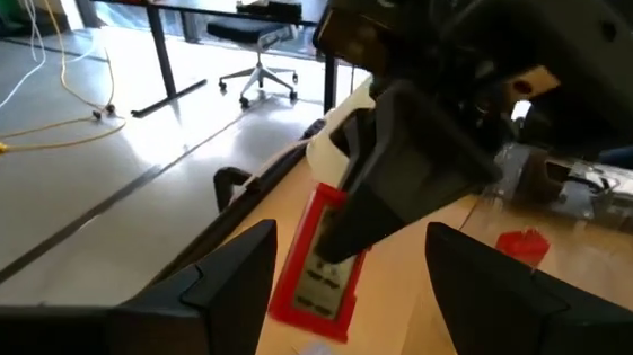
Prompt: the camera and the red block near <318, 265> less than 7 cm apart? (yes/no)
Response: no

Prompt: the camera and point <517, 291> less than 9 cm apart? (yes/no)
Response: yes

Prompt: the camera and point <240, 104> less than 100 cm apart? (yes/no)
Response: no

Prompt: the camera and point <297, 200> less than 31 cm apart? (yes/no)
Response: no

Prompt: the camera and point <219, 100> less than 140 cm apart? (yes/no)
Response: no

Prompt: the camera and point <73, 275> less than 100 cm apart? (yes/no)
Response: no

